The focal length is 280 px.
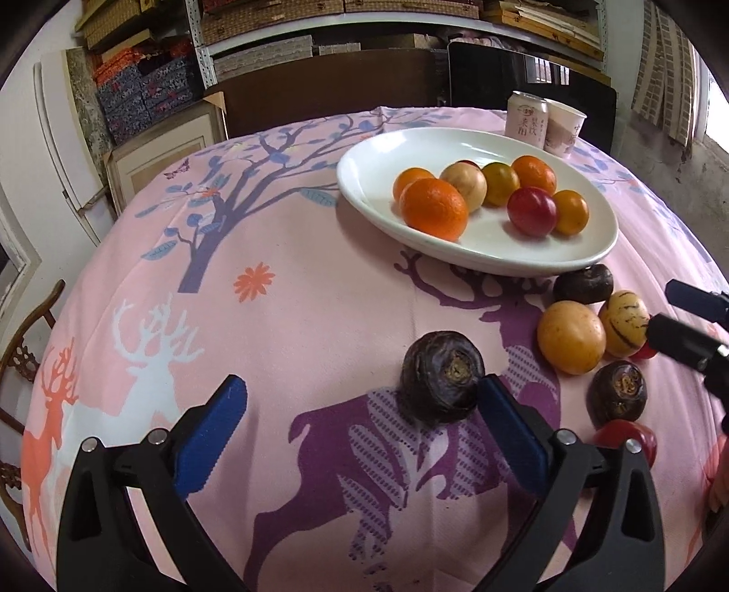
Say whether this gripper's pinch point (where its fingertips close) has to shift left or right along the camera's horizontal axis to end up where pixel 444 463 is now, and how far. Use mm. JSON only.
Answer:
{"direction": "right", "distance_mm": 38}

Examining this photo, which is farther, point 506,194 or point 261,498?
point 506,194

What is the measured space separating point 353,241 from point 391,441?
14.0 centimetres

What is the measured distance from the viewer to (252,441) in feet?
0.389

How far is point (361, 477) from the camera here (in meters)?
0.106

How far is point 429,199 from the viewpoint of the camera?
150 mm

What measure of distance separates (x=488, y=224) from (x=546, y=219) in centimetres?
4.9

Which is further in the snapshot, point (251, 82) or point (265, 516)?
point (251, 82)

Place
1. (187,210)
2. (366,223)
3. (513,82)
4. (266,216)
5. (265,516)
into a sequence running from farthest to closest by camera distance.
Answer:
1. (513,82)
2. (187,210)
3. (266,216)
4. (366,223)
5. (265,516)

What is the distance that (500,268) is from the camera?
0.454ft

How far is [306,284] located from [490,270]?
0.114 m

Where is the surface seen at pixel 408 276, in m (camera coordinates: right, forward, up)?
(0.031, 0.176, 0.015)

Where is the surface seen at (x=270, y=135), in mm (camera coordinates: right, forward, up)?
(-154, 403, 282)

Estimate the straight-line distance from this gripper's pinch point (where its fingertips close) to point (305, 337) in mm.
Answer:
42

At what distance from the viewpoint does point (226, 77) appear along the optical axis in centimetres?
74.0

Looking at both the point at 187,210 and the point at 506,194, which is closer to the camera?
the point at 506,194

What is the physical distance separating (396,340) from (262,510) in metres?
0.112

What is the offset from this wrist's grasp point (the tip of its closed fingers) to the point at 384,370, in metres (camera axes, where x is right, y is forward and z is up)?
(0.013, 0.008, -0.001)

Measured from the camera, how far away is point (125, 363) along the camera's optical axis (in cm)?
14.4

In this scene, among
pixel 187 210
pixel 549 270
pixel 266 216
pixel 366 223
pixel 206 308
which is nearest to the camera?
pixel 549 270

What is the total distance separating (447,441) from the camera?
112 millimetres

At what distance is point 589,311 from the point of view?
0.374ft

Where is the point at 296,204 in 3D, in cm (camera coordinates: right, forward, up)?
(-5.9, 24.4, 8.9)

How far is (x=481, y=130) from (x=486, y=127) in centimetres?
2.4

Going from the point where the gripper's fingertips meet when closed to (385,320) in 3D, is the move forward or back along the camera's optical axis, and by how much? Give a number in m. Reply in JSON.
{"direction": "forward", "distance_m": 0.026}

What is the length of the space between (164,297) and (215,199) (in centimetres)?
15.2

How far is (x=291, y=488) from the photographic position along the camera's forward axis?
103mm
